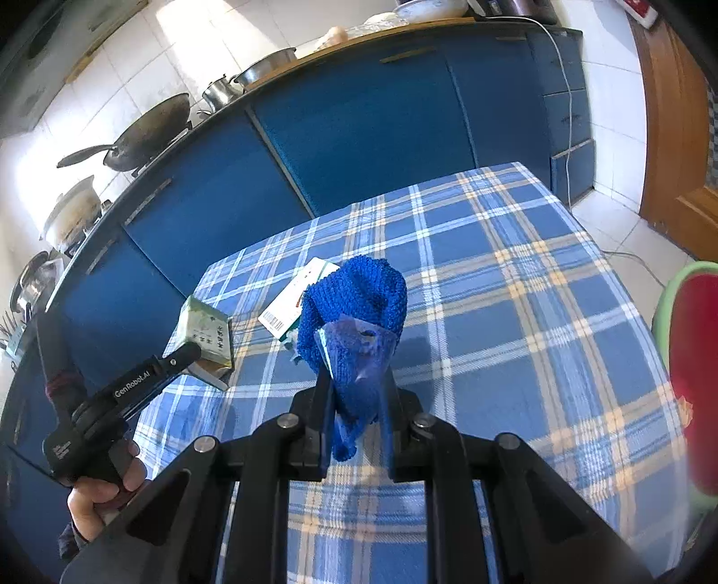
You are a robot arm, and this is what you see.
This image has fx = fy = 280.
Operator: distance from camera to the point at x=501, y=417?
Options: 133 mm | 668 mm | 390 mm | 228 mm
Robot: 133 mm
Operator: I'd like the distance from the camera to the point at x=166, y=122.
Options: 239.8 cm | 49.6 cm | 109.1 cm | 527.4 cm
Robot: 49.6 cm
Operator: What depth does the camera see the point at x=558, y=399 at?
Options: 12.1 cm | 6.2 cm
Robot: 12.1 cm
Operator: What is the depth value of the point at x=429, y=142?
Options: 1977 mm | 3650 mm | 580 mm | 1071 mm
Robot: 580 mm
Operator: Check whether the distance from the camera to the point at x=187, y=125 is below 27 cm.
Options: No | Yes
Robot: No
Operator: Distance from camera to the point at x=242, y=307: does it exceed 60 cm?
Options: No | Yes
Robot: No
